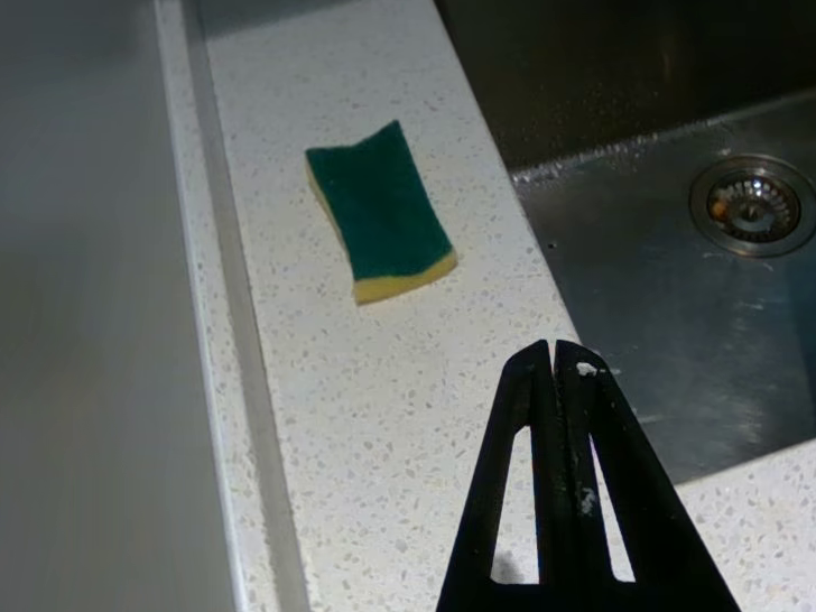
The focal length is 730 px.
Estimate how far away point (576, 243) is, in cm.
66.7
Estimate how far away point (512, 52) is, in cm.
59.4
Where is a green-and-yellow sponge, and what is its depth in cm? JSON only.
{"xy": [380, 211], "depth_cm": 38.4}
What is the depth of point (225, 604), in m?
0.269
